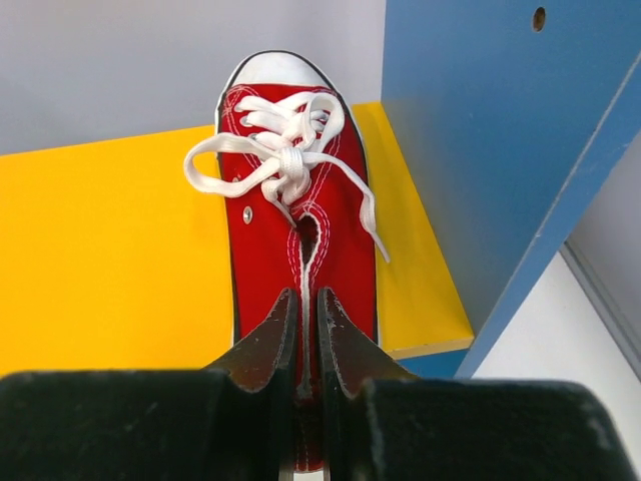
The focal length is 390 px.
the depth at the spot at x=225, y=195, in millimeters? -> ~186 mm
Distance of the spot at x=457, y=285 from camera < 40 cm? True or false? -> true
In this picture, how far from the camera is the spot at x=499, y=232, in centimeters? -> ~14.8 cm
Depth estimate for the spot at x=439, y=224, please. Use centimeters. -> ~21.1 cm
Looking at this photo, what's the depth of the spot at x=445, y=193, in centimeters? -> ~19.7 cm
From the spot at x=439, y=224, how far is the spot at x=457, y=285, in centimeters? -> ~3.4 cm
